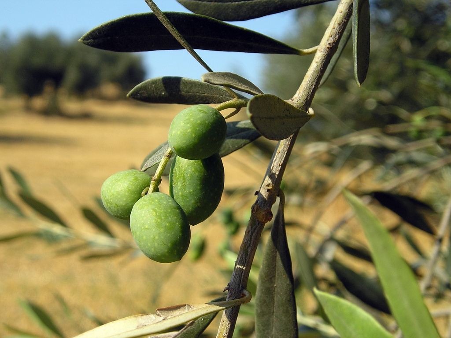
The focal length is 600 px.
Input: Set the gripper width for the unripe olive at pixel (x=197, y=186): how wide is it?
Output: 1.6 cm
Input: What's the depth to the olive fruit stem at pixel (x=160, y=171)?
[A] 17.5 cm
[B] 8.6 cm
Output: A
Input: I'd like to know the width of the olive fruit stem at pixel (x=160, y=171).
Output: 0.2 cm
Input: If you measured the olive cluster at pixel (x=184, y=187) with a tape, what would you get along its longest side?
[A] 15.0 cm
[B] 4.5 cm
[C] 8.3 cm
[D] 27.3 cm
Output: B
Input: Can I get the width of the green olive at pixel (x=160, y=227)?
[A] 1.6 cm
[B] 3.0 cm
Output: A
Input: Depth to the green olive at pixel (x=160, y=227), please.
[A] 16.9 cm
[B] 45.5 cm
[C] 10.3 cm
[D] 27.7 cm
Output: A
